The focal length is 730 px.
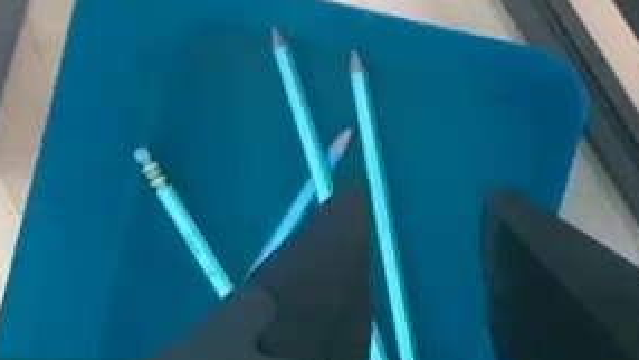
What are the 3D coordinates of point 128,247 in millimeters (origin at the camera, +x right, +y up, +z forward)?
(-87, -30, 338)

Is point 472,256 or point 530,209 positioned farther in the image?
point 472,256

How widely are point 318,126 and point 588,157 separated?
0.114m

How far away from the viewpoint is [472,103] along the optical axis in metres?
0.299

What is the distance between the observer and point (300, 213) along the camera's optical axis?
0.317m

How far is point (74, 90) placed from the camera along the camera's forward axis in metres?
0.276

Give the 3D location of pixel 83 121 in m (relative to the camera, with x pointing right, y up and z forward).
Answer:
(-0.092, 0.023, 0.287)

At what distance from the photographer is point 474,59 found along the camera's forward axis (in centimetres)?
27.4

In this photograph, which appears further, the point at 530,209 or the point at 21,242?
the point at 21,242

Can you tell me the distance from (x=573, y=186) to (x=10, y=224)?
0.261 meters

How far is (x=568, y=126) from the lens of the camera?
243 millimetres

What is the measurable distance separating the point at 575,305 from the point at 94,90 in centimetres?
24.9

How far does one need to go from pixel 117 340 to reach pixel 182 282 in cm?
4.2

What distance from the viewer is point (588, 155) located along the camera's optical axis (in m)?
0.292

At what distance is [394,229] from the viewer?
12.17 inches

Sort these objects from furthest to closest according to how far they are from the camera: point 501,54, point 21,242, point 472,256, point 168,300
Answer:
point 168,300, point 472,256, point 21,242, point 501,54

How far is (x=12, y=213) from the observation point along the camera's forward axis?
35.6 centimetres

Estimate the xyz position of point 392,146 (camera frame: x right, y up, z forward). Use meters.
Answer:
(0.031, 0.015, 0.309)

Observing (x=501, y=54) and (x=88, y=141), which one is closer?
(x=501, y=54)

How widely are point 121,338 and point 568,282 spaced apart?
0.979ft

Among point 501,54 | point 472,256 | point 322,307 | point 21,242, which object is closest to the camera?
point 322,307

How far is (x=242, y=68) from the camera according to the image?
1.053ft

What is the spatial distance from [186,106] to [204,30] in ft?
0.115
